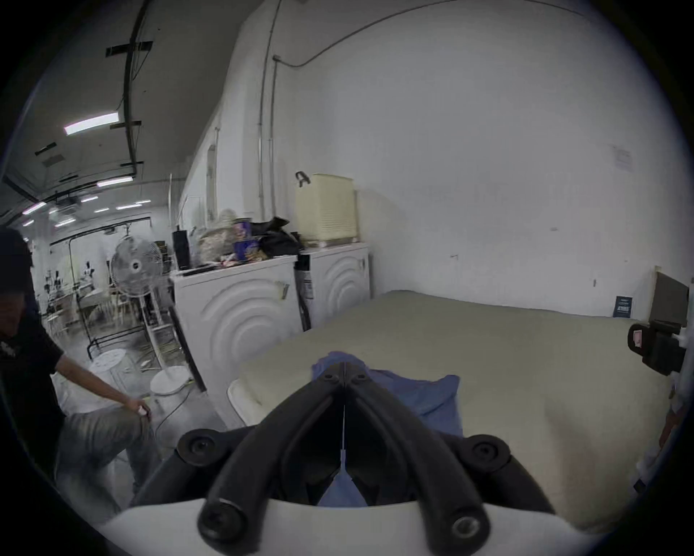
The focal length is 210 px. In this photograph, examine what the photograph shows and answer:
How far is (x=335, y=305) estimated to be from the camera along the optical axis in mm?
1211

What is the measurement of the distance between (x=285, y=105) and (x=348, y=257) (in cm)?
188.6

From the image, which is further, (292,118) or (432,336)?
(292,118)

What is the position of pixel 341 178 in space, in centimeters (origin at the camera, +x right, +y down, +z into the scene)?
(-4.3, -71.4, 135.1)

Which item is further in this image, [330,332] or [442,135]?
[442,135]

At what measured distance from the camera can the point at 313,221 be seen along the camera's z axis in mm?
1309

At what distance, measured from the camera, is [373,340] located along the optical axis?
2.582 feet

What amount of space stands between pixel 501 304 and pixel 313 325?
114.7cm

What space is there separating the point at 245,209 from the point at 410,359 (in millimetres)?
1641

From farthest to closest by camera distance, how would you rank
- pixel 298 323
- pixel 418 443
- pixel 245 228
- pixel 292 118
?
1. pixel 292 118
2. pixel 298 323
3. pixel 245 228
4. pixel 418 443

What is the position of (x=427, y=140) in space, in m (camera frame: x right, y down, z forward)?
(0.535, -0.925, 1.105)

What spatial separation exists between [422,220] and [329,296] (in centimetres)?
78.6

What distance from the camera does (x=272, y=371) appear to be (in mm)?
617

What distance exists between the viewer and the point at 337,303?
1222 millimetres

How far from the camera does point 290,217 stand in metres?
1.895

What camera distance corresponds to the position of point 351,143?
1485mm

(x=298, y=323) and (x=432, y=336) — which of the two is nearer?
(x=432, y=336)

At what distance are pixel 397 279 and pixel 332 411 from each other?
146.5 centimetres

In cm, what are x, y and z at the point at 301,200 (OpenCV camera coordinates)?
(-32.2, -54.9, 134.3)

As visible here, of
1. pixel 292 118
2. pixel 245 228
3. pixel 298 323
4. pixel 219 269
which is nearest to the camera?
pixel 219 269

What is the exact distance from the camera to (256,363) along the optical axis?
66.3 cm

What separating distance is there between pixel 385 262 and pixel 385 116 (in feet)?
3.790

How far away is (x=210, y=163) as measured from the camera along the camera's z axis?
200.2 centimetres
